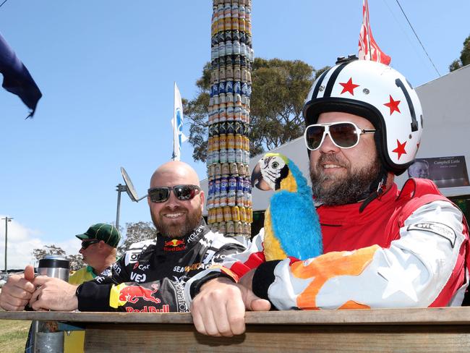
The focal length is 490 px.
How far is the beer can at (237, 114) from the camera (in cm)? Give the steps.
Opposite edges: (237, 106), (237, 121)
Physical size ≈ 22.9 cm
Apparent size = 121 - 106 = 15 px
Distance from the camera = focal length * physical size / apparent size = 490 * 22.9 / 15 = 748.1 cm
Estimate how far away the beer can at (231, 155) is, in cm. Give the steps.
Opposite edges: (231, 148), (231, 163)
Physical size ≈ 22.3 cm
Apparent size = 163 - 148 = 15 px
Distance from the camera = focal length * physical size / apparent size = 490 * 22.3 / 15 = 728.5 cm
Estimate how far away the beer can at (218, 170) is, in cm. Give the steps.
Opposite edges: (217, 163), (218, 178)
Physical size ≈ 24.3 cm
Apparent size = sqrt((218 - 217)^2 + (178 - 163)^2) = 15 px
Distance from the camera = focal length * physical size / apparent size = 490 * 24.3 / 15 = 793.8 cm
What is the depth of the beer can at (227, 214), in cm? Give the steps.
Opposite edges: (226, 206), (228, 221)
Physical size ≈ 23.9 cm
Apparent size = sqrt((228 - 226)^2 + (221 - 206)^2) = 15 px
Distance from the camera = focal length * physical size / apparent size = 490 * 23.9 / 15 = 780.7 cm
